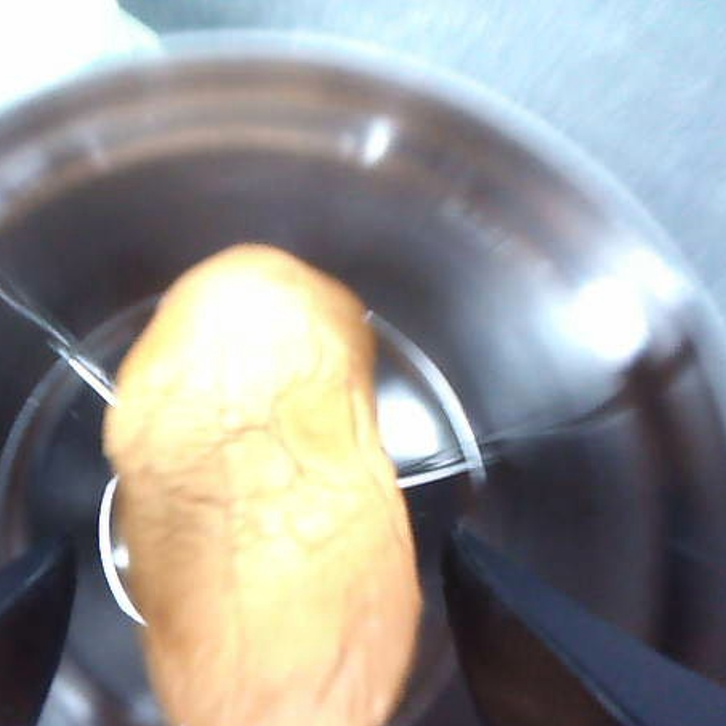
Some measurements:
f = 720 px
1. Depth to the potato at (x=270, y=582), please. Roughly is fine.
~4 in
